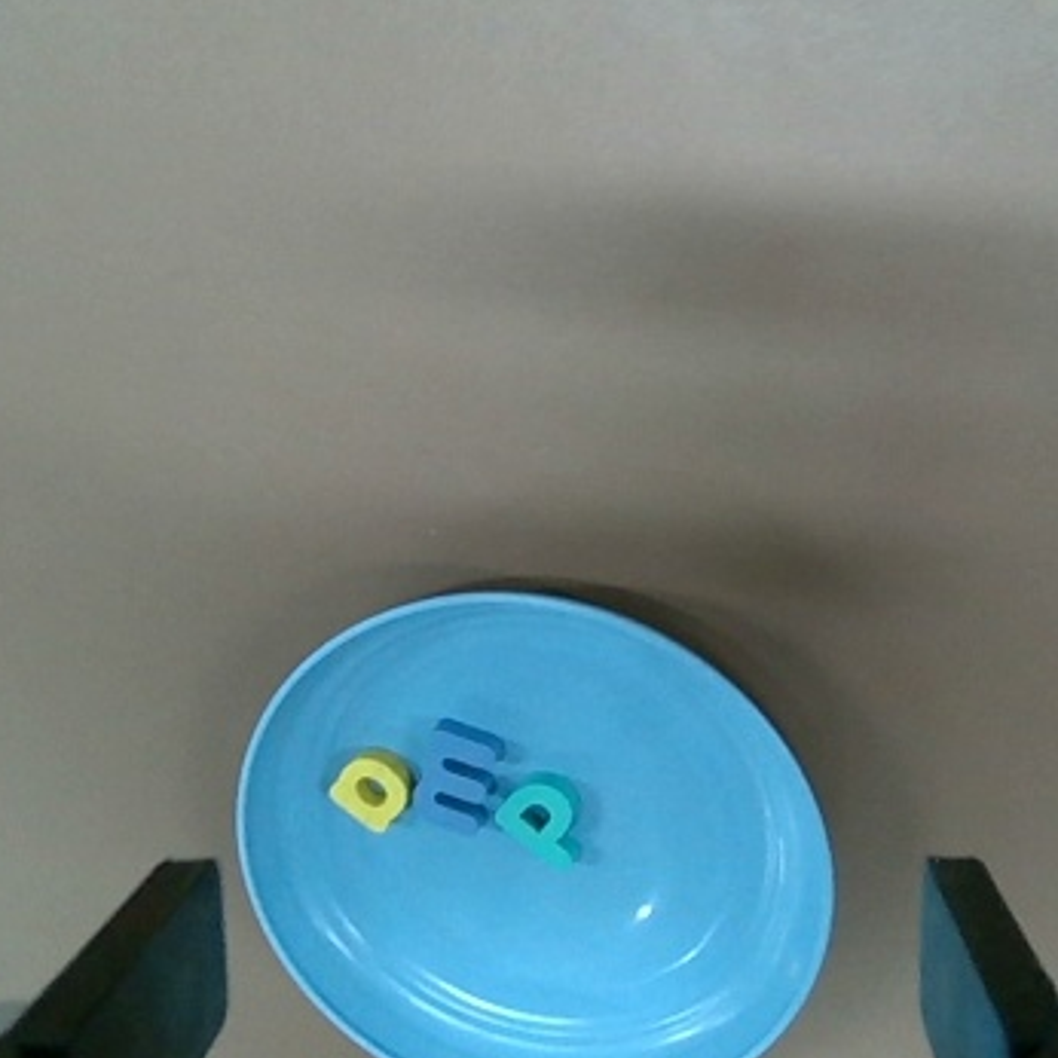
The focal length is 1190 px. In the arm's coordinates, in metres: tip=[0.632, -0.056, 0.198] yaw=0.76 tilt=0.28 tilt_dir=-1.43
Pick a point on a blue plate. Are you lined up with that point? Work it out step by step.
Blue plate: pixel (603, 986)
Spot straight below the gripper: (726, 433)
Error right in the picture ~ -0.042 m
Error up in the picture ~ -0.199 m
Picture right, in the arm's axes = (cos(yaw), sin(yaw)) = (cos(0.76), sin(0.76)) = (0.725, 0.689)
Picture up, in the arm's axes = (-sin(yaw), cos(yaw)) = (-0.689, 0.725)
Move = error right * picture right + error up * picture up = -0.042 * (0.725, 0.689) + (-0.199) * (-0.689, 0.725) = (0.107, -0.173) m
Goal = tip + move = (0.632, -0.056) + (0.107, -0.173) = (0.739, -0.229) m
Length of the move = sqrt(0.107**2 + (-0.173)**2) = 0.203 m
Lined up (within 0.02 m)? 0.203 >= 0.02, so no
